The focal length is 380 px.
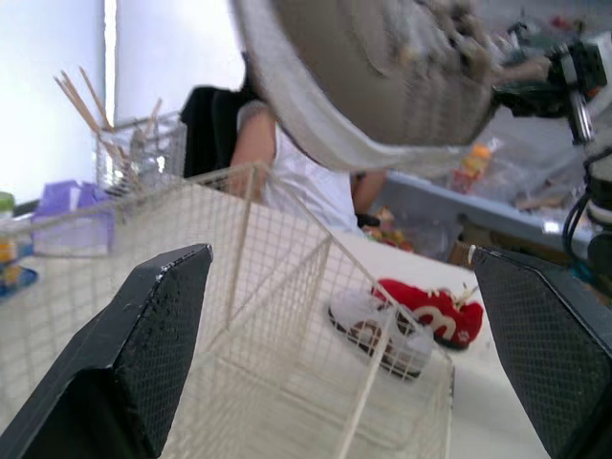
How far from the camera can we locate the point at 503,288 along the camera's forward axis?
0.087m

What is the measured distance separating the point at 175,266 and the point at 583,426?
7.9cm

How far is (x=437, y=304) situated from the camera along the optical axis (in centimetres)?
52.4

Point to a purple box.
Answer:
[66, 218]

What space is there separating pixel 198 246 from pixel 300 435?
0.305 metres

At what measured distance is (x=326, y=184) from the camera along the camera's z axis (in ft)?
3.688

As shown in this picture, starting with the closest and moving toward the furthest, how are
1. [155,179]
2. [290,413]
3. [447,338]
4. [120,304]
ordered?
[120,304], [290,413], [447,338], [155,179]

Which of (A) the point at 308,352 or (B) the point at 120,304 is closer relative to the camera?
(B) the point at 120,304

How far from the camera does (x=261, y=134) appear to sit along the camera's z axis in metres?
1.043

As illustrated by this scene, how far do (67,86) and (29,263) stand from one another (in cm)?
27.1

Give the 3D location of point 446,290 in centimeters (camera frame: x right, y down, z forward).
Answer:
(20.2, 9.1, 54.8)

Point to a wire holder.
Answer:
(143, 144)

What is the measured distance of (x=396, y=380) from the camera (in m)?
0.433

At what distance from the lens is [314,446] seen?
13.13 inches

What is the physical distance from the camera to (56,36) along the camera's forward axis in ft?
2.702

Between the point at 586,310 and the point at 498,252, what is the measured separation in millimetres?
27

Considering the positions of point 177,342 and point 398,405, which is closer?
point 177,342

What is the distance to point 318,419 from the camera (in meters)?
0.360

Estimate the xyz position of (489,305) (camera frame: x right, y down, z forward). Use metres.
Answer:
(0.046, 0.020, 0.095)
